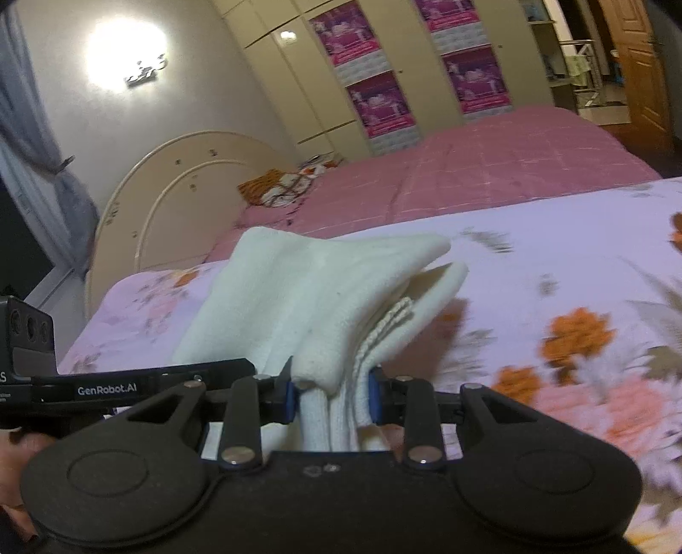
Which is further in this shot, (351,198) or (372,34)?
(372,34)

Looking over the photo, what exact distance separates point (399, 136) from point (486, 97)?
2.473 ft

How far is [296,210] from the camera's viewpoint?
64.52 inches

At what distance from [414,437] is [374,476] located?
0.051ft

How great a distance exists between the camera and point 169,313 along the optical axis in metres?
0.50

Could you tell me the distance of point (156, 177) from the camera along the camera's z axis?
130.1 centimetres

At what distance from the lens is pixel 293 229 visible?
1.42 metres

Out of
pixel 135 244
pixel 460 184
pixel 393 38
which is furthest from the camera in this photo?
pixel 393 38

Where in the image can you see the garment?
(324, 290)

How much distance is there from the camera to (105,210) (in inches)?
41.95

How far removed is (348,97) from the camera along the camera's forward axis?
2074 mm

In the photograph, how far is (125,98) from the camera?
45.79 inches

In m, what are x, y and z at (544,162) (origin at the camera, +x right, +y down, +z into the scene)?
(0.760, -0.475, 0.897)

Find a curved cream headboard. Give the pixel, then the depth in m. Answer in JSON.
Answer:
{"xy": [179, 192], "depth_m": 1.423}

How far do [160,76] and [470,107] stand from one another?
2.08m

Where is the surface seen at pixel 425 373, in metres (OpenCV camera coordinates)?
(0.067, 0.060, 0.227)

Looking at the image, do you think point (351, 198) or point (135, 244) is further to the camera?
point (351, 198)

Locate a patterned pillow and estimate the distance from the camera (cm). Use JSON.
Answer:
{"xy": [281, 188], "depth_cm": 181.6}

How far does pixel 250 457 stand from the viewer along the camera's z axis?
57 millimetres

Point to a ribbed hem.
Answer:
[384, 328]

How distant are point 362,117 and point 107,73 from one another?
1.81 meters
